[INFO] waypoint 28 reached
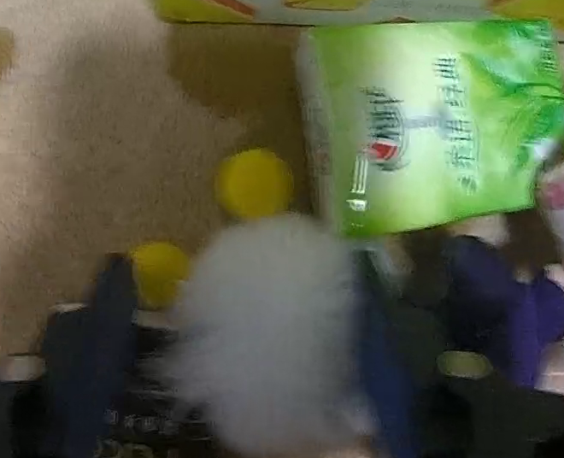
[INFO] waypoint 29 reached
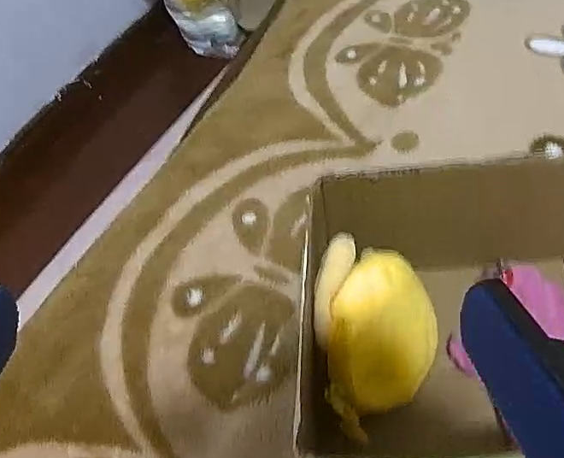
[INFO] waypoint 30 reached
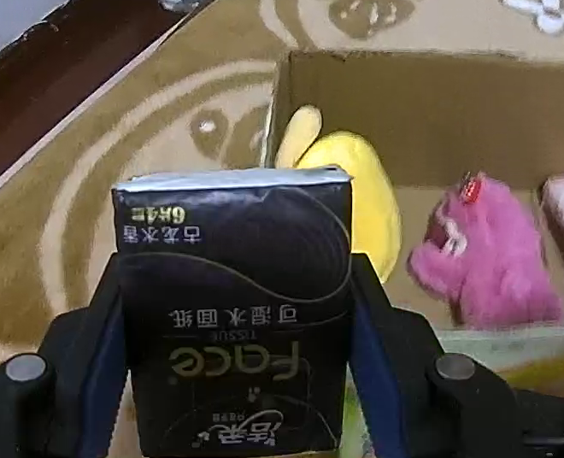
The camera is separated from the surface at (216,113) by 39.7 centimetres.
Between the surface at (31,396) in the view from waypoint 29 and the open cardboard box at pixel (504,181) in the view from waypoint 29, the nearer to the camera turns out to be the open cardboard box at pixel (504,181) in the view from waypoint 29.
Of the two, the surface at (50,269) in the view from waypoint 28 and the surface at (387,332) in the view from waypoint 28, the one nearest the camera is the surface at (387,332) in the view from waypoint 28.
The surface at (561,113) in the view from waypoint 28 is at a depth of 12.3 centimetres.
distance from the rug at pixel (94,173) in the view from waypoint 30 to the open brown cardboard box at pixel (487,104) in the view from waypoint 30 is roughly 26.9 centimetres
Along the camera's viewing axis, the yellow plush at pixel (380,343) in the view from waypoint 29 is 25.1 centimetres out.
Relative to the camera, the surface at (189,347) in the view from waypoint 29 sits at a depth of 35.5 centimetres.
